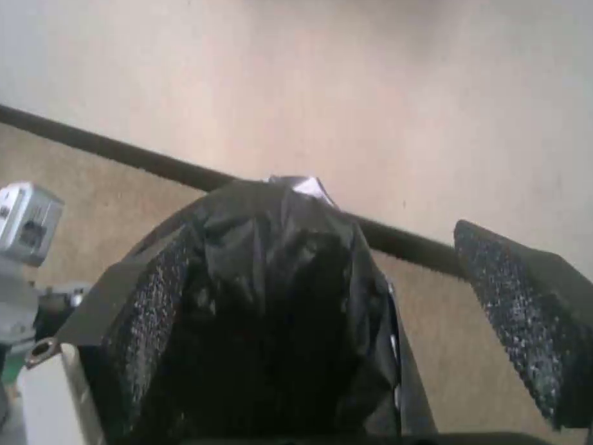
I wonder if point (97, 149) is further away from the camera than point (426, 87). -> yep
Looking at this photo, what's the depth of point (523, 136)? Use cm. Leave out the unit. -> 42.5
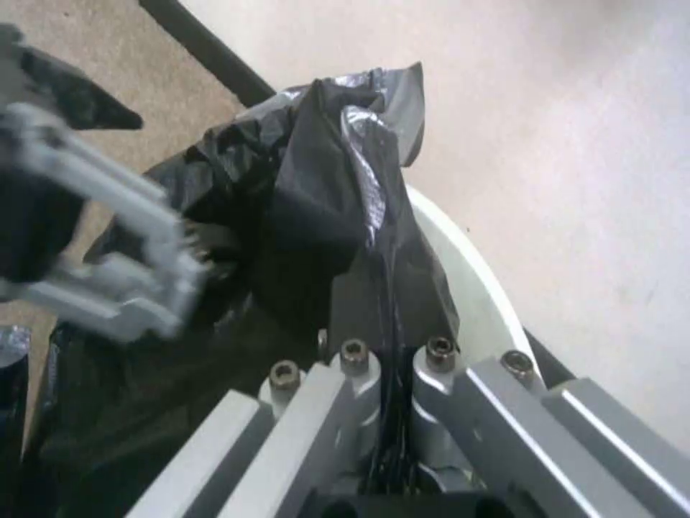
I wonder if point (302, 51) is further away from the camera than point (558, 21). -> yep
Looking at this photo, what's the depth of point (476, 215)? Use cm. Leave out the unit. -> 48.9
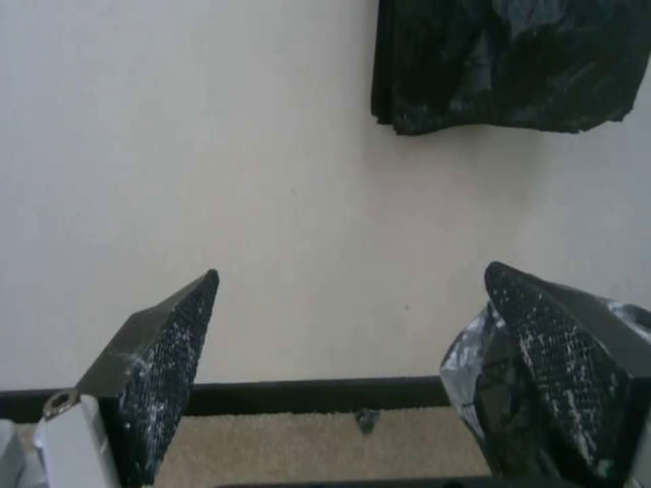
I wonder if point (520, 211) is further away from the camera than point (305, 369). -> nope
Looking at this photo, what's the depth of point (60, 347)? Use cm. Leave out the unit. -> 55.7
